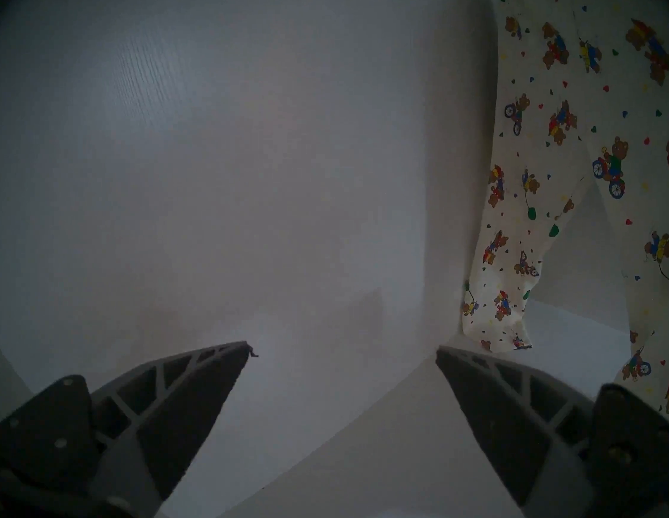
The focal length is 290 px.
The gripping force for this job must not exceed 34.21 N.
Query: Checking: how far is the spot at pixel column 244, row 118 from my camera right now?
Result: around 32.2cm
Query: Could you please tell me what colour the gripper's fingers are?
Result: The gripper's fingers are dark grey to black.
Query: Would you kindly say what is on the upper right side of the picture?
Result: Fabric printed with teddy bears
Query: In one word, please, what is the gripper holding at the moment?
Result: Nothing
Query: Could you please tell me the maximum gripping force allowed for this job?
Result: 34.21 N
